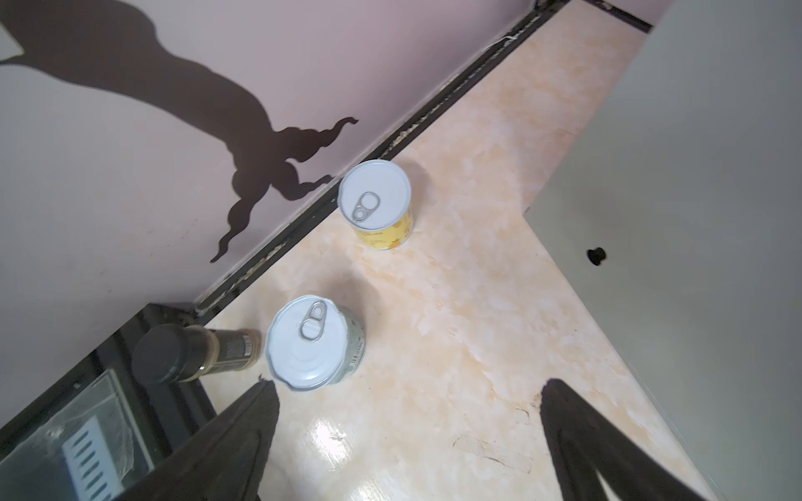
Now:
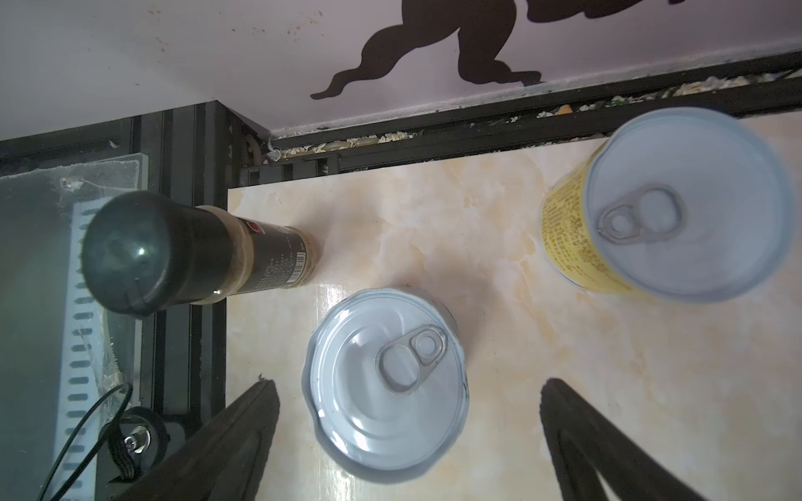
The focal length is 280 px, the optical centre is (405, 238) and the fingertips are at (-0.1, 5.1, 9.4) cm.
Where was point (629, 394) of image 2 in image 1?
[437, 275]
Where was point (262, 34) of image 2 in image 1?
[168, 247]
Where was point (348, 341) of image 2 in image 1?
[283, 338]
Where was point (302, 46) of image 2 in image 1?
[193, 239]
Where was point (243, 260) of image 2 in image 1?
[213, 345]
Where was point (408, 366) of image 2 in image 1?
[314, 326]
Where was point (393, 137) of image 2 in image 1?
[273, 252]
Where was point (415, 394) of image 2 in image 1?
[323, 335]
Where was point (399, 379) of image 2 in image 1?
[313, 335]
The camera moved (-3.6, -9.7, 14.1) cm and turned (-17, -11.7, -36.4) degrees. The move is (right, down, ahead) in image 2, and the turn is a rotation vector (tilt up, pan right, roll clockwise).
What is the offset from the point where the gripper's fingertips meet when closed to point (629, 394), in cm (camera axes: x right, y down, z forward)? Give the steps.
In image 1: (437, 275)
Lens distortion: small
Corrected for the turn = (437, 275) rotated by (17, 11.7, 36.4) degrees = (490, 227)
Disparity in y = 227 - 394 = -167 px
Pixels from centre = 227 - 238 = -11 px
Depth = (focal length * move down - pixels from centre * move ahead) / disparity = (280 * (-9.7) - (-11) * 14.1) / (-167) = (-2716 - (-155.1)) / (-167) = -2560.9 / (-167) = 15.3 cm
Right of the camera: about 12.2 cm
Down from the camera: about 8.0 cm
From the fingertips = (right, down, depth) - fingertips = (12.2, 8.0, 15.3) - (-0.1, 5.1, 9.4) = (12.3, 2.9, 5.9) cm
Between the fingers? no
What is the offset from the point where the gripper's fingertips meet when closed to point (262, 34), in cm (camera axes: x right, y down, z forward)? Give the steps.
In image 1: (168, 247)
Lens distortion: small
Corrected for the turn = (168, 247) rotated by (17, 11.7, 36.4) degrees = (294, 48)
Disparity in x = 294 - 262 = 32 px
Pixels from centre = 294 - 405 = -111 px
Depth = (focal length * move right - pixels from centre * move ahead) / disparity = (280 * (-3.6) - (-111) * 14.1) / 32 = (-1008 - (-1565.1)) / 32 = 557.1 / 32 = 17.4 cm
Right of the camera: about -8.9 cm
Down from the camera: about -11.8 cm
From the fingertips = (right, down, depth) - fingertips = (-8.9, -11.8, 17.4) - (-0.1, 5.1, 9.4) = (-8.8, -16.9, 8.0) cm
Between the fingers? no
